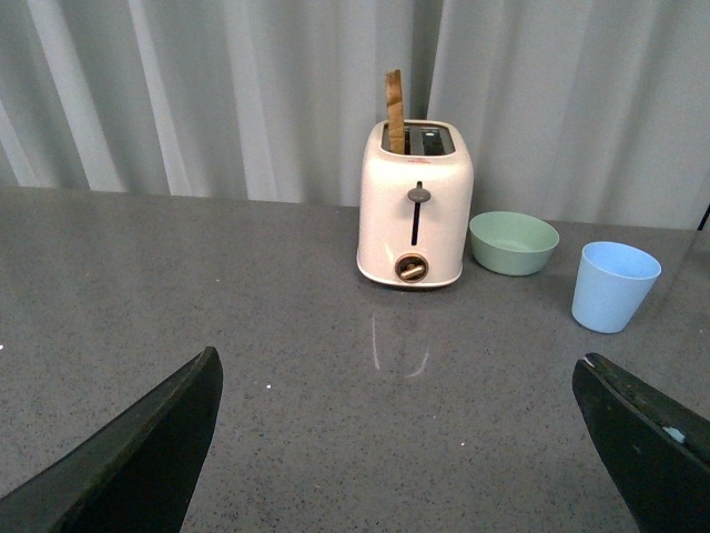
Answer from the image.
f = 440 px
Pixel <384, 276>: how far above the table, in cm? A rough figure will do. About 3 cm
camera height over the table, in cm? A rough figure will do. About 31 cm
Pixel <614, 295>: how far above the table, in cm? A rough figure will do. About 6 cm
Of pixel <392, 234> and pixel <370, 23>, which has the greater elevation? Pixel <370, 23>
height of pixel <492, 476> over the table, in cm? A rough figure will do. About 0 cm
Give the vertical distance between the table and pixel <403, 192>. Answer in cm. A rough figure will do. About 14 cm
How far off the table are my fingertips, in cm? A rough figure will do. About 24 cm
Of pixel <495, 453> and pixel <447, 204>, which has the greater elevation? Pixel <447, 204>
